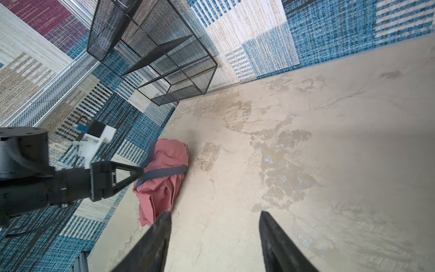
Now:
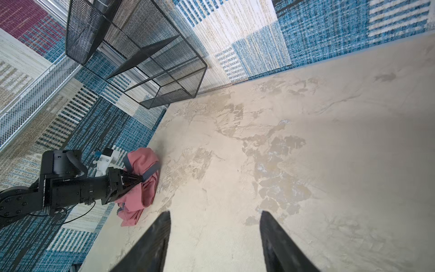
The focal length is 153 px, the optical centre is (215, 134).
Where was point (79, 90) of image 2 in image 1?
[95, 85]
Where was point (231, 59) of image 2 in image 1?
[241, 58]
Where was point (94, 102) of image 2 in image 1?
[109, 97]
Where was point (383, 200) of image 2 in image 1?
[384, 186]
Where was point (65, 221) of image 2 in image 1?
[77, 209]
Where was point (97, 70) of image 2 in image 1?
[112, 67]
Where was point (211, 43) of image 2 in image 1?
[222, 43]
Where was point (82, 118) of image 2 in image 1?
[97, 112]
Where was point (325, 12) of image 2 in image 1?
[333, 13]
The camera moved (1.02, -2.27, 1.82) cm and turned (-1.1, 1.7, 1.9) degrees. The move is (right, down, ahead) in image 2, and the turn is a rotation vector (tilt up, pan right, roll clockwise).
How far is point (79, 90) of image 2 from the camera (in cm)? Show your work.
In image 1: (95, 85)
Lens distortion: small
With the camera's turn undone = (95, 85) rotated by (1.1, -1.7, -1.9) degrees = (85, 85)
Shift in x = 85 - 79 = 6 px, too small to triangulate
Depth ≈ 59.3 cm
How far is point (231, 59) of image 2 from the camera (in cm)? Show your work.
In image 1: (241, 58)
Lens distortion: small, but non-square pixels can throw off triangulation
Depth ≈ 46.0 cm
